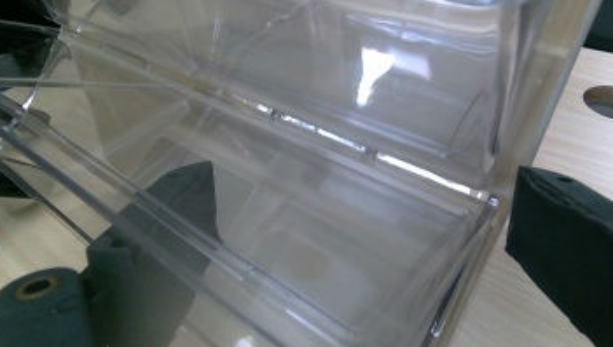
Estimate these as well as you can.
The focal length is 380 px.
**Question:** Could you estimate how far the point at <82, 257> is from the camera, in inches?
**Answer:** The point at <82, 257> sits 11.0 inches from the camera.

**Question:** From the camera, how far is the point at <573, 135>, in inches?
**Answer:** Relative to the camera, the point at <573, 135> sits at a depth of 11.6 inches.

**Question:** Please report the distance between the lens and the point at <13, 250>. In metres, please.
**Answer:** Seen from the camera, the point at <13, 250> lies at a depth of 0.292 metres.

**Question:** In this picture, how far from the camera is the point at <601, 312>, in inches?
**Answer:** The depth of the point at <601, 312> is 2.7 inches.

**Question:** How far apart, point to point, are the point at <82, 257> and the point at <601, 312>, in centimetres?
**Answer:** The estimated distance from the point at <601, 312> to the point at <82, 257> is 30.1 centimetres.

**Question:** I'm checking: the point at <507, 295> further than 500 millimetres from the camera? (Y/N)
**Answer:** N

